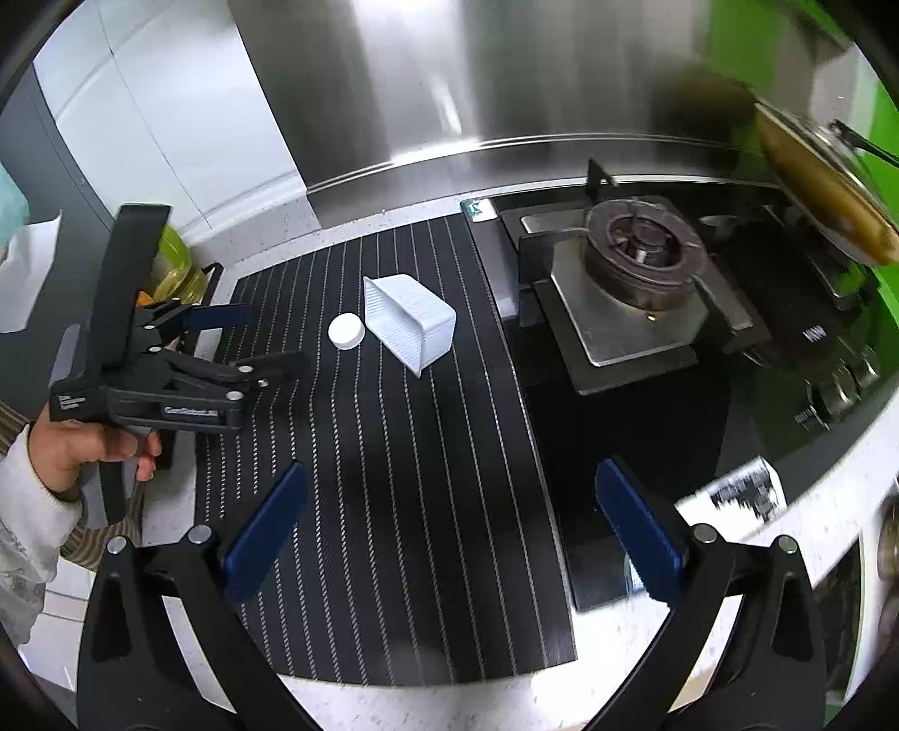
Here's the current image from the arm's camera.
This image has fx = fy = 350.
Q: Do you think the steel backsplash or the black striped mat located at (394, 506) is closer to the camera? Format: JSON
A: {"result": "black striped mat"}
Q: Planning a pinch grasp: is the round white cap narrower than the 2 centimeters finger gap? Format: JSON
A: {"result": false}
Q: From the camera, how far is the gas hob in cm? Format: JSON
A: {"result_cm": 24.2}
